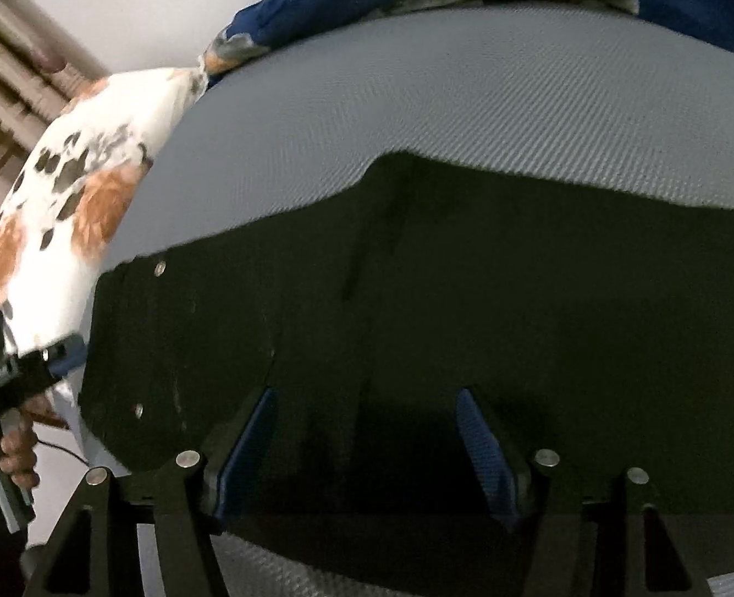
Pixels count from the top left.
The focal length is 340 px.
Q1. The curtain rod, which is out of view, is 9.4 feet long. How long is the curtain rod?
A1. The curtain rod is 9.4 feet long.

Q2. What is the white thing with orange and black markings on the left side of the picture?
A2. Patterned fabric

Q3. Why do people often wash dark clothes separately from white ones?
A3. Dye from dark clothes can run in the wash and stain the white ones.

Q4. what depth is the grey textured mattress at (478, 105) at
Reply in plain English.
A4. Estimated at 21.6 centimeters.

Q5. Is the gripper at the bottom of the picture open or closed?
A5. The gripper is open, with a gap between its two fingers.

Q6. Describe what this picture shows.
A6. A gripper with blue-padded fingers is held over a dark piece of cloth lying on a grey textured surface, with patterned fabric around it and part of a hand at the left edge.

